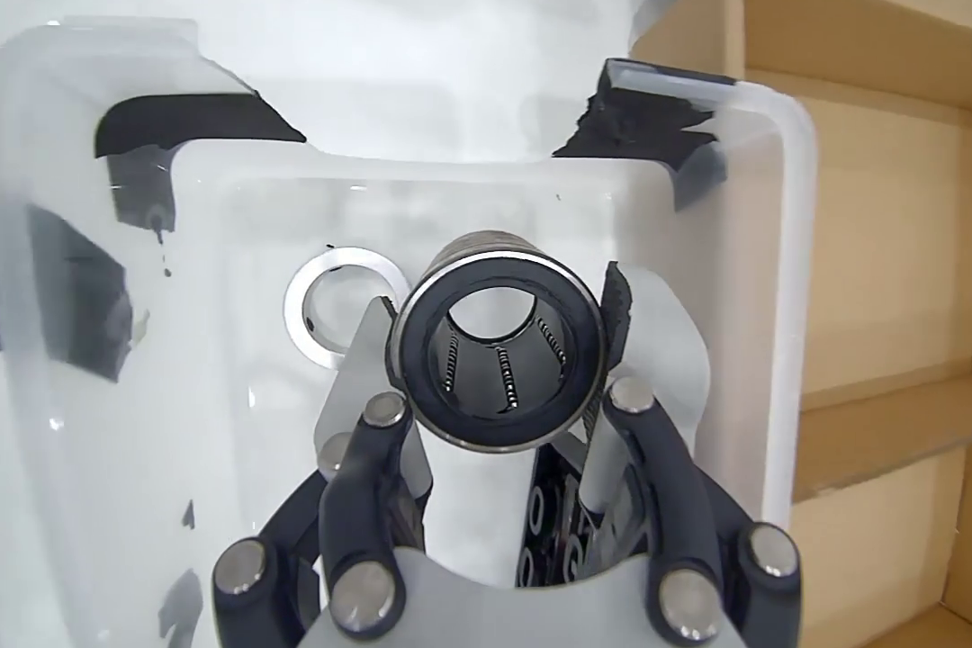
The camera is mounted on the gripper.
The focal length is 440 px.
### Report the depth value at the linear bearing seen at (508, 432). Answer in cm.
About 10.8 cm

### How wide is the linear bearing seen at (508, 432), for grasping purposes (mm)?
About 52 mm

